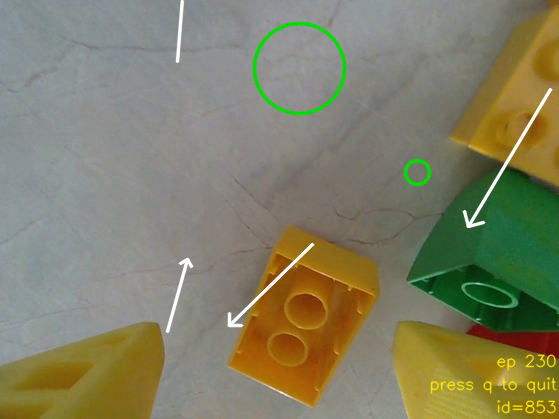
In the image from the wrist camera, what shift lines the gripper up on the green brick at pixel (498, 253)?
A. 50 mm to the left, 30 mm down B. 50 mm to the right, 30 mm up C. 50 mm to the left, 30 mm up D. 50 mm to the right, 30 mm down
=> B. 50 mm to the right, 30 mm up
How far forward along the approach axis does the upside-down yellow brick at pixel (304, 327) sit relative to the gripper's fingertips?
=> 9 mm
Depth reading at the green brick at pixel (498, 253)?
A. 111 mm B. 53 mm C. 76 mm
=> C. 76 mm
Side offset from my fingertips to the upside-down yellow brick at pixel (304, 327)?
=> 8 mm to the right
